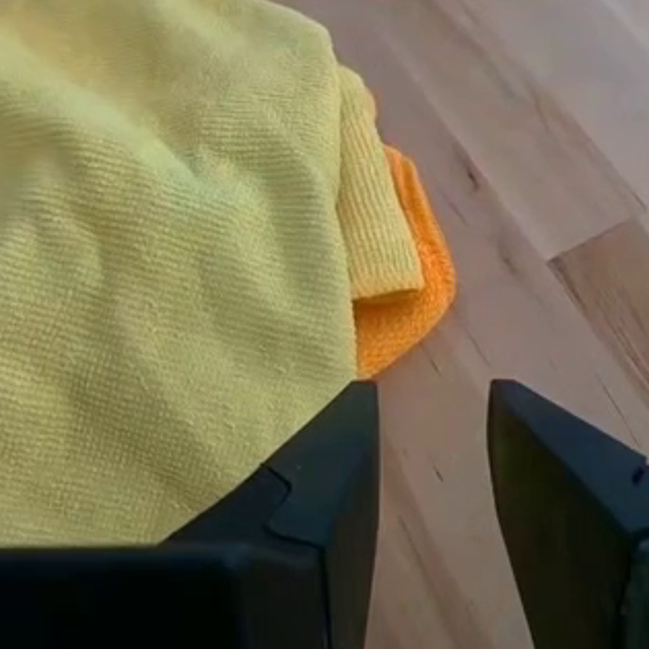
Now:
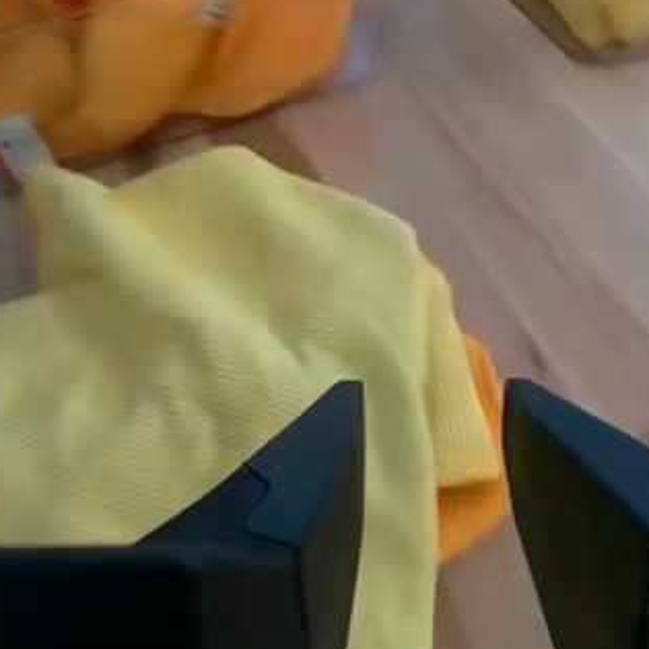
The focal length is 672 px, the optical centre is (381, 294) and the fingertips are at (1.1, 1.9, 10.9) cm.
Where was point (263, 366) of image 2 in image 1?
[150, 174]
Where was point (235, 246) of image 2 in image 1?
[120, 54]
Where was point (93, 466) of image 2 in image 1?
out of view
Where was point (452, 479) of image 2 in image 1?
[370, 290]
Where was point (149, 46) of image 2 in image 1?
out of view
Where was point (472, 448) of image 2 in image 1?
[393, 259]
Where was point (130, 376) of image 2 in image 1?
[0, 194]
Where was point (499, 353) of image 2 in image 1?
[426, 165]
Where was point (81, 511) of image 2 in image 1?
out of view
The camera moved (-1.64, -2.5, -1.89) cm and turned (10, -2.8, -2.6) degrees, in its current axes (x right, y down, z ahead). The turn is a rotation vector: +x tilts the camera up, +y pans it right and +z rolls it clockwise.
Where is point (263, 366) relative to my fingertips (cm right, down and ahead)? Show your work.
In image 1: (150, 174)
Lens distortion: small
Without the rotation = (150, 174) rotated by (-10, 2.8, 2.6) degrees = (193, 284)
Shift in y = 284 − 366 = -82 px
Pixels from centre = 284 − 294 = -10 px
Depth = (focal length × move down − pixels from centre × move ahead) / shift = (672 × (-2.5) − (-10) × (-1.89)) / (-82) = (-1680 − 18.9) / (-82) = -1698.9 / (-82) = 20.7 cm
Right of the camera = (x − centre x) × depth / focal length = (263 − 381) × 20.7 / 672 = -3.6 cm
Down from the camera = (y − centre y) × depth / focal length = (366 − 294) × 20.7 / 672 = 2.2 cm
Offset = (right, down, depth) − fingertips = (-3.6, 2.2, 20.7) − (1.1, 1.9, 10.9) = (-4.7, 0.3, 9.8) cm
If I closed now, would that point be between the fingertips? no
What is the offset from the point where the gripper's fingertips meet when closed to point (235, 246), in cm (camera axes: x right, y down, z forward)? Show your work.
In image 1: (120, 54)
Lens distortion: small
Without the rotation = (120, 54) rotated by (-10, 2.8, 2.6) degrees = (176, 173)
Shift in y = 173 − 246 = -73 px
Pixels from centre = 173 − 294 = -121 px
Depth = (focal length × move down − pixels from centre × move ahead) / shift = (672 × (-2.5) − (-121) × (-1.89)) / (-73) = (-1680 − 228.69) / (-73) = -1908.69 / (-73) = 26.1 cm
Right of the camera = (x − centre x) × depth / focal length = (235 − 381) × 26.1 / 672 = -5.7 cm
Down from the camera = (y − centre y) × depth / focal length = (246 − 294) × 26.1 / 672 = -1.9 cm
Offset = (right, down, depth) − fingertips = (-5.7, -1.9, 26.1) − (1.1, 1.9, 10.9) = (-6.8, -3.8, 15.2) cm
If I closed now, would that point be between the fingertips? no
